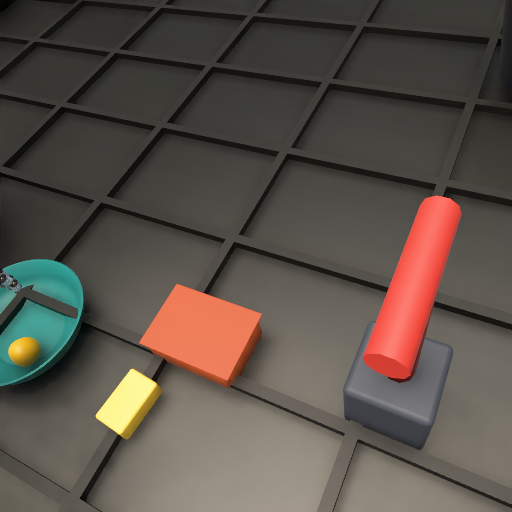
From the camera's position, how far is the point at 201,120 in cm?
103.4

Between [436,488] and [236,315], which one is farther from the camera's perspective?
[236,315]

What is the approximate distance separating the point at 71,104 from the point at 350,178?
2.243 ft

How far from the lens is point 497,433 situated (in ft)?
1.908

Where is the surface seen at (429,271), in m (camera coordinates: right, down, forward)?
(0.137, 0.012, 0.379)

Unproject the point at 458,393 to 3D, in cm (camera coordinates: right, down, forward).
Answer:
(26.0, 17.7, 61.6)

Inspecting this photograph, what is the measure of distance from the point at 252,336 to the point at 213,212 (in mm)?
286

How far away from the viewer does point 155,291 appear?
0.788 metres

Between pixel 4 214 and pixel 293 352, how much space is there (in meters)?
0.658

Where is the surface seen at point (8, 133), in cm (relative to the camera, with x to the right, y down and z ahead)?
(-58.0, -28.7, 112.4)

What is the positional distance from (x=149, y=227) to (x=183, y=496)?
1.507 feet

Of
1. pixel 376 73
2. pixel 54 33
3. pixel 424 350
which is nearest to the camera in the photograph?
pixel 424 350

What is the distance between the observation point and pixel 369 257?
759mm

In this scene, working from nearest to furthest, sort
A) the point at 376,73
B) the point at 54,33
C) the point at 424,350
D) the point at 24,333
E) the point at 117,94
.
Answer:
the point at 424,350, the point at 24,333, the point at 376,73, the point at 117,94, the point at 54,33

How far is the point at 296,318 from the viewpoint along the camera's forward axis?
2.353 ft

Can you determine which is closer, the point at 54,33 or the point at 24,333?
the point at 24,333

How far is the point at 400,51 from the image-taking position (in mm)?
1062

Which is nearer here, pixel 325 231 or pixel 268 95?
pixel 325 231

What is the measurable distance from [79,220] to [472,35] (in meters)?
0.894

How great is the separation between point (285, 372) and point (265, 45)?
83.6 centimetres

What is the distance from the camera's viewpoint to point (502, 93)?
0.930 m

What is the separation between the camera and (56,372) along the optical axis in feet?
2.395

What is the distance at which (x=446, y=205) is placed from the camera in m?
0.411
